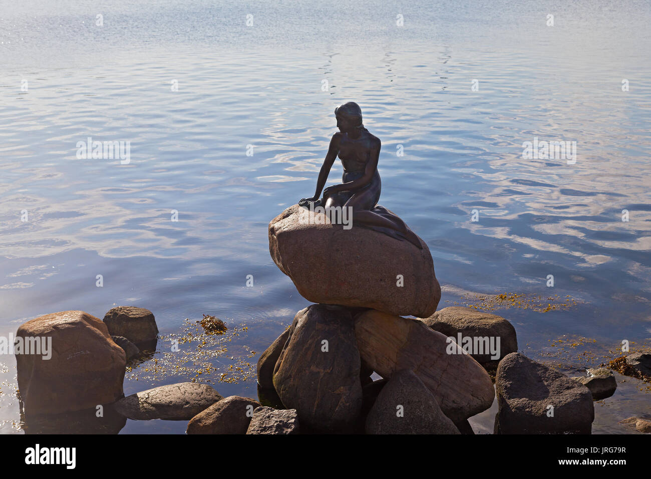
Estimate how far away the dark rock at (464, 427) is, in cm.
912.9
